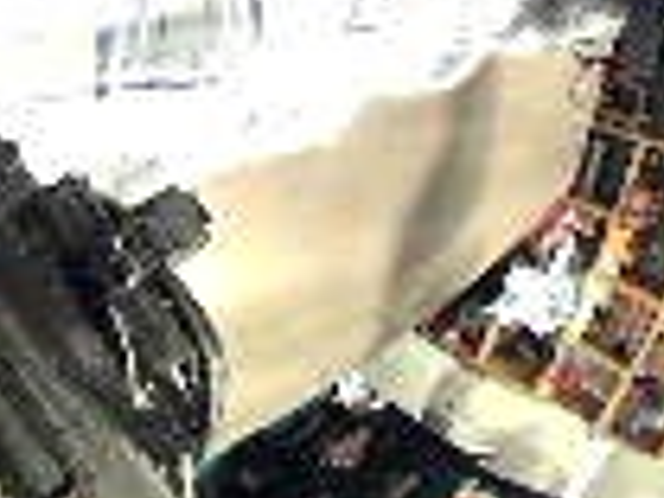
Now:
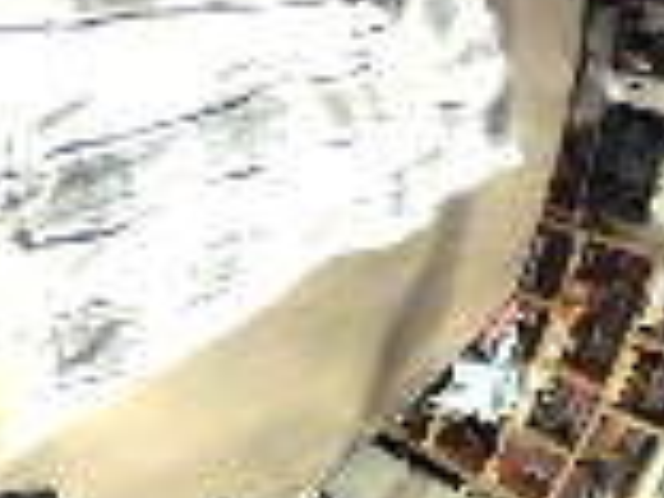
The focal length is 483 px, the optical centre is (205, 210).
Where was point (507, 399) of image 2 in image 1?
[563, 310]
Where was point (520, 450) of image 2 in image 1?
[575, 366]
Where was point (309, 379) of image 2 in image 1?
[342, 242]
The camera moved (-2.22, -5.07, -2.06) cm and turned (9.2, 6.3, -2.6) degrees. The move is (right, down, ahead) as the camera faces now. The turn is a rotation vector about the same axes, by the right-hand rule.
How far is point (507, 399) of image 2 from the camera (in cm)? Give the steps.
Same point in image 1: (563, 310)
Lens distortion: too large to triangulate
Depth by eye ≈ 158.9 cm
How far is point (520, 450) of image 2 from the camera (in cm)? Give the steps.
Same point in image 1: (575, 366)
Lens distortion: too large to triangulate
Depth by eye ≈ 223.8 cm
